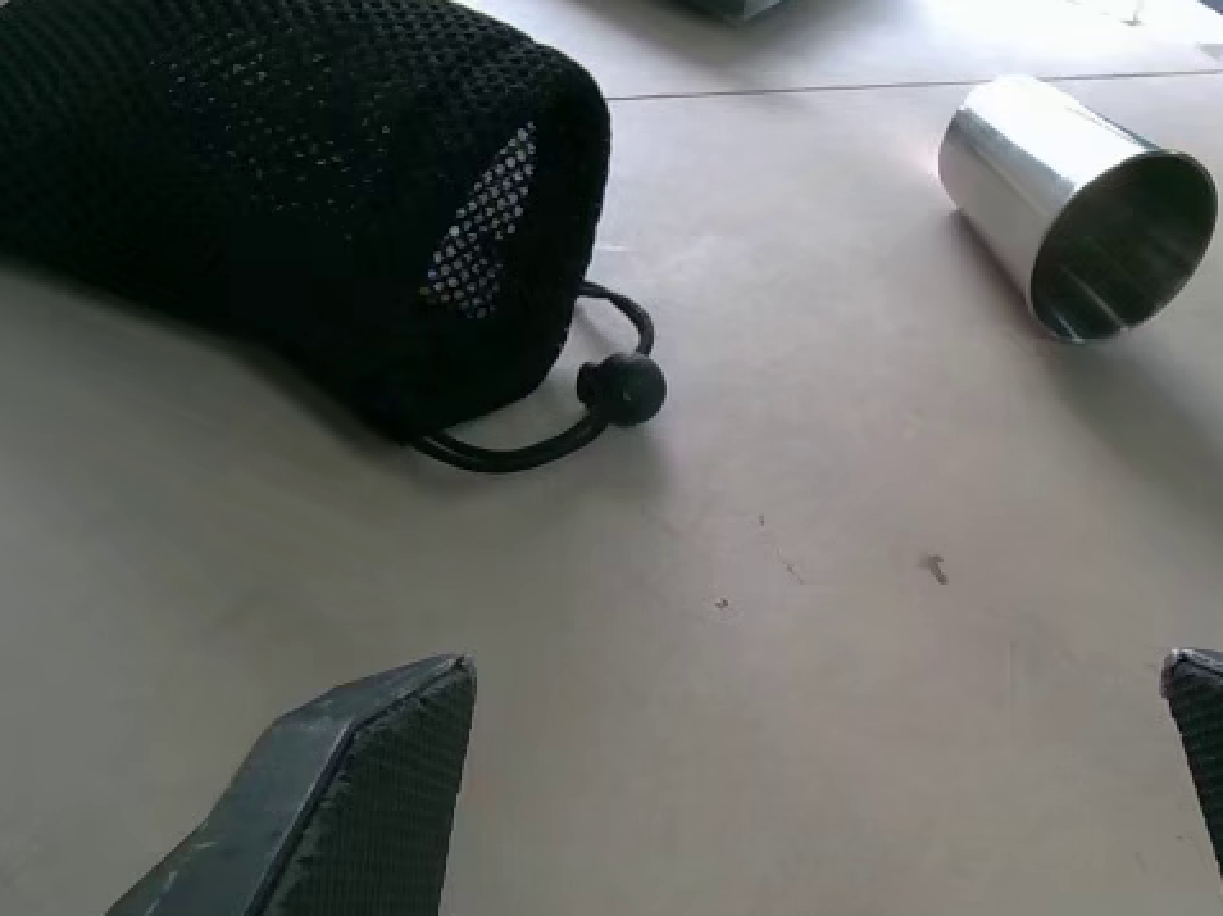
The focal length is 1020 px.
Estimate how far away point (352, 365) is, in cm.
18.9
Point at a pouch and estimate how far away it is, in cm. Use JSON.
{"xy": [262, 180], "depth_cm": 18.2}
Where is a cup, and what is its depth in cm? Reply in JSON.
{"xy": [1075, 209], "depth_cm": 27.2}
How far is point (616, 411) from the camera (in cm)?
20.8
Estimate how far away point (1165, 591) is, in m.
0.224
